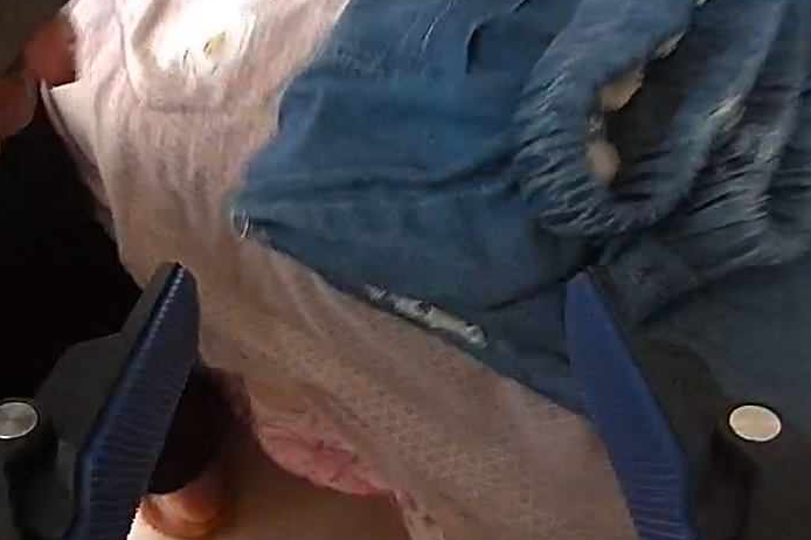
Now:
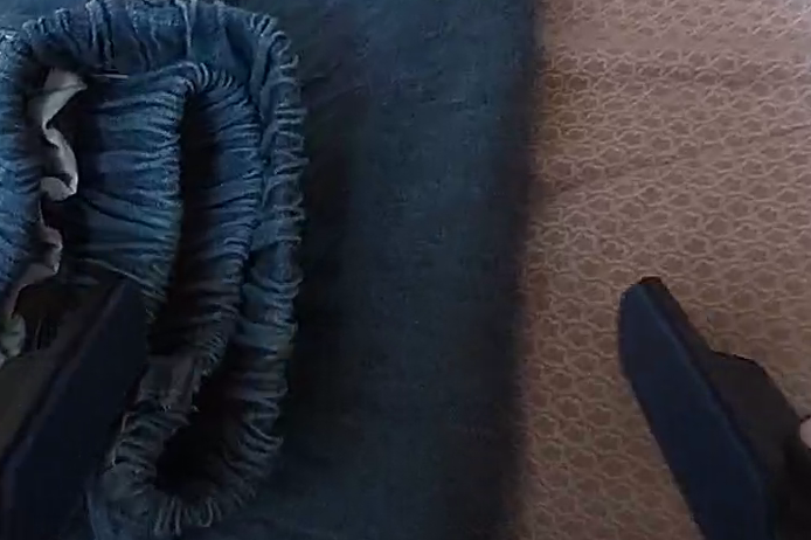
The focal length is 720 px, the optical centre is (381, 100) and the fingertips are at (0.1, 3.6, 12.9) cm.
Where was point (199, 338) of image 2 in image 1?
[776, 131]
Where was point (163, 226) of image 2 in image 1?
[765, 45]
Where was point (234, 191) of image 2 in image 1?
out of view
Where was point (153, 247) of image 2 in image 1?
[757, 57]
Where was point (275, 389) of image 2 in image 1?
out of view
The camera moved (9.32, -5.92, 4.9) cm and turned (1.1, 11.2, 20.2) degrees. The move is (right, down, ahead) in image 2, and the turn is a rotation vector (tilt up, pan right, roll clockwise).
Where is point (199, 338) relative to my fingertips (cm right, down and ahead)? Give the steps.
Same point in image 1: (776, 131)
Lens distortion: too large to triangulate
Estimated depth ≈ 11.7 cm
Right of the camera ≈ -3.2 cm
Down from the camera ≈ 4.1 cm
From the fingertips = (right, down, depth) - fingertips = (-3.2, 4.1, 11.7) - (0.1, 3.6, 12.9) = (-3.3, 0.5, -1.2) cm
Between the fingers? maybe
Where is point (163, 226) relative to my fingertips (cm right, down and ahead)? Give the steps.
Same point in image 1: (765, 45)
Lens distortion: too large to triangulate
Estimated depth ≈ 12.1 cm
Right of the camera ≈ -3.8 cm
Down from the camera ≈ 2.2 cm
From the fingertips = (right, down, depth) - fingertips = (-3.8, 2.2, 12.1) - (0.1, 3.6, 12.9) = (-3.9, -1.4, -0.8) cm
Between the fingers? maybe
